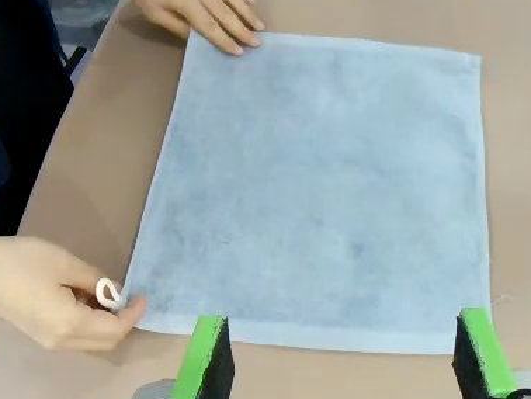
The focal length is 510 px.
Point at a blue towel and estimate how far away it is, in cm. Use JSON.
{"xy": [318, 214], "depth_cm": 47.7}
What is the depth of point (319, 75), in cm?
55.1
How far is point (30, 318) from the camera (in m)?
0.331
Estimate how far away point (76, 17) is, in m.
1.206
